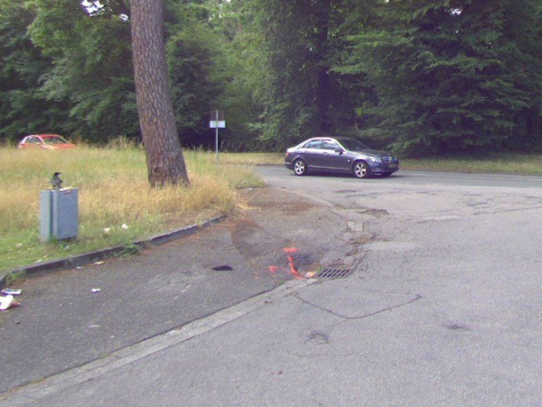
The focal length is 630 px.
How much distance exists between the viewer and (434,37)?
25466mm

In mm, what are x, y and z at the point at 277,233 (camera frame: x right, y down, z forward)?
(137, 468, 10579)

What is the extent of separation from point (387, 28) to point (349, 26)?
20.8 ft

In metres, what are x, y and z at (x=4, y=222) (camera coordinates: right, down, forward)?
(-4.05, 0.25, 10.26)

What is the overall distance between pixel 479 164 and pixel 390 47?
6.15 m

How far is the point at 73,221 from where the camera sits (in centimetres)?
1014

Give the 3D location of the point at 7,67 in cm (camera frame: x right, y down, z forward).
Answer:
(-2058, -1036, 5126)

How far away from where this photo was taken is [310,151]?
897 inches

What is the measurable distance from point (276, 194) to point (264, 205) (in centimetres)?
282

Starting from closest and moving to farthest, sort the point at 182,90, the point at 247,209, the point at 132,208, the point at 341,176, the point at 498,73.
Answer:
the point at 132,208 → the point at 247,209 → the point at 341,176 → the point at 498,73 → the point at 182,90

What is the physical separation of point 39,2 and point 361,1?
25174 mm

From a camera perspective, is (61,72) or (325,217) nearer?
(325,217)

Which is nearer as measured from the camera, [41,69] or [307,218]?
[307,218]

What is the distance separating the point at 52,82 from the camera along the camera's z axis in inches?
1877

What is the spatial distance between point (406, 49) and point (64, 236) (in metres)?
21.4

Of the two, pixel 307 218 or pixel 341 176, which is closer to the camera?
pixel 307 218

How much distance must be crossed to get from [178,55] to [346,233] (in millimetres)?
31059

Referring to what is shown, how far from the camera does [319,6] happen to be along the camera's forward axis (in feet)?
108

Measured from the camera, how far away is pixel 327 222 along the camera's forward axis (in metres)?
12.1

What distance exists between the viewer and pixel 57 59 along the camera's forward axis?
46.1m

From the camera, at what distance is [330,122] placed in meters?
39.7

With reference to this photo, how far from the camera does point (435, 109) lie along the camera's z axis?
91.2 ft

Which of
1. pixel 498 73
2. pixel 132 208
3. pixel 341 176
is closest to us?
pixel 132 208
